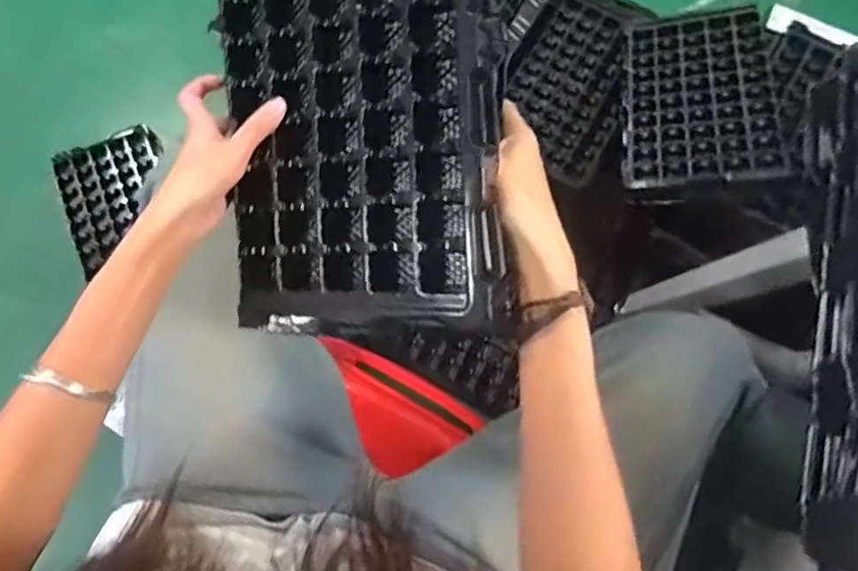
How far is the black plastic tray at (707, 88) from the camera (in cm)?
95.1
